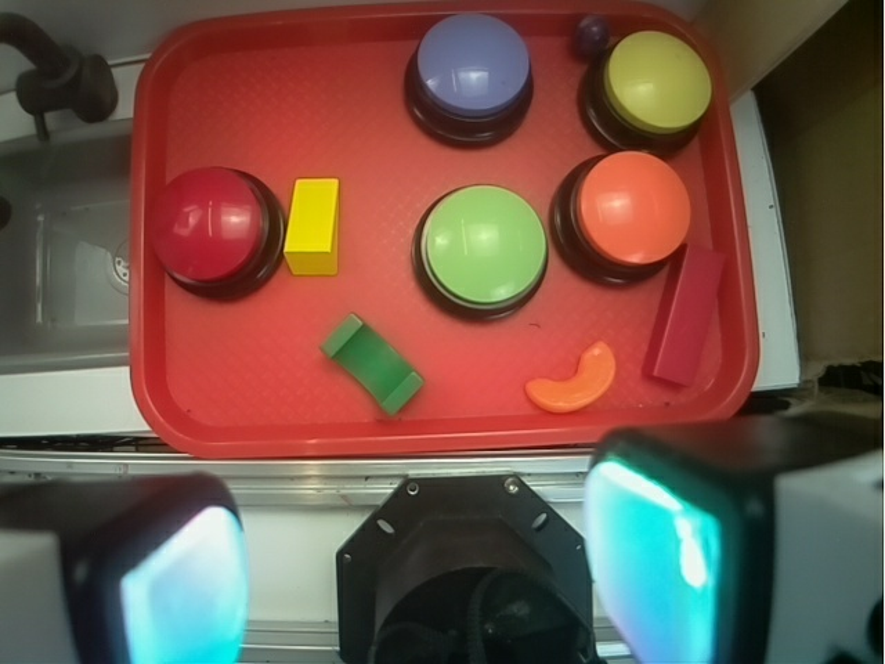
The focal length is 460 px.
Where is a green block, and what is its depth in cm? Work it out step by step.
Pixel: (371, 363)
Edges: (336, 328), (410, 401)
Size in the image = √((410 - 336)² + (401 - 328)²) = 104 px
True size ≈ 6.1 cm
Distance = focal length · true size / size in the image = 460 · 6.1 / 104 = 27.0 cm
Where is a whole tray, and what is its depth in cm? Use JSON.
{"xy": [275, 111], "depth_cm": 30.3}
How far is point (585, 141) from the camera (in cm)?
30.5
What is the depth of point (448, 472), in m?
0.283
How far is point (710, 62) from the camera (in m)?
0.297
